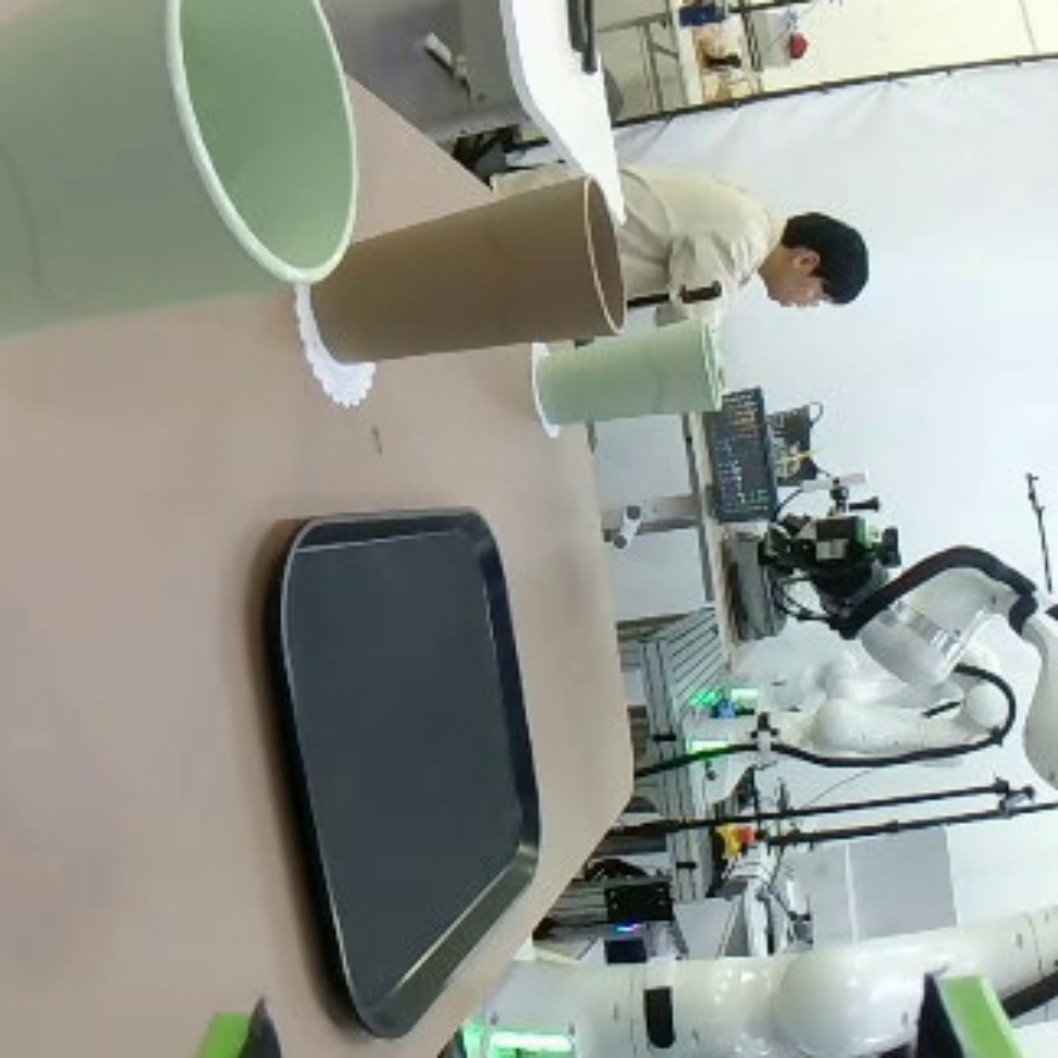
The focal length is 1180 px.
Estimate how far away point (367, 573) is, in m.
0.63
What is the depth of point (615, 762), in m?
1.21
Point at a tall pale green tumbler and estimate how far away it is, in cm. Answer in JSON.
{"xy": [138, 145], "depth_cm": 19.9}
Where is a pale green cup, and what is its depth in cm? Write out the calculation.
Position in the image: (661, 367)
Edge pixels: (537, 384), (719, 364)
Size in the image = √((719 − 537)² + (384 − 364)²) = 183 px
Physical size ≈ 16.9 cm
Depth = focal length × physical size / size in the image = 1180 × 16.9 / 183 = 109.0 cm
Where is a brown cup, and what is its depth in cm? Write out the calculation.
Position in the image: (517, 269)
Edge pixels: (311, 298), (615, 254)
Size in the image = √((615 − 311)² + (298 − 254)²) = 307 px
Physical size ≈ 16.6 cm
Depth = focal length × physical size / size in the image = 1180 × 16.6 / 307 = 63.8 cm
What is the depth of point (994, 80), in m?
3.32
